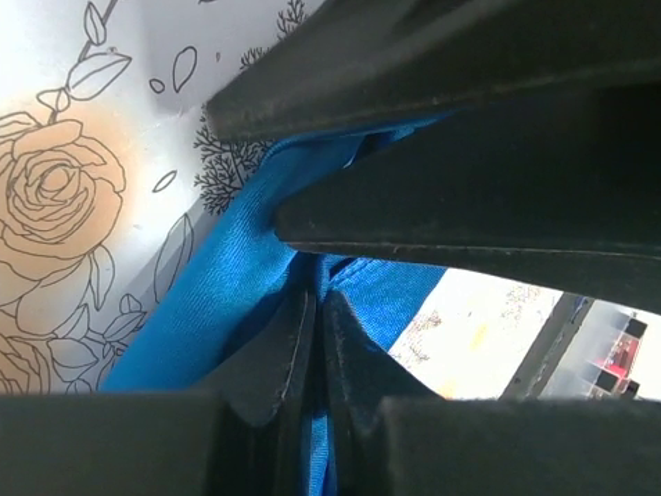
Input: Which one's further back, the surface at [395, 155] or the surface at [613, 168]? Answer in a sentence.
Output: Measured from the camera, the farther of the surface at [395, 155] and the surface at [613, 168] is the surface at [395, 155].
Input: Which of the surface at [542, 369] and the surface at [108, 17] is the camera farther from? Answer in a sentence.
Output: Of the surface at [542, 369] and the surface at [108, 17], the one sitting further away is the surface at [542, 369].
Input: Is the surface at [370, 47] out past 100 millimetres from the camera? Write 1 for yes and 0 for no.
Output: 0
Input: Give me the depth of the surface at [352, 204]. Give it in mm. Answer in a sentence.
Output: The surface at [352, 204] lies at roughly 107 millimetres from the camera.
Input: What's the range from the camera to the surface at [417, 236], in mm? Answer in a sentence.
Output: From the viewpoint of this photo, the surface at [417, 236] is 95 millimetres away.
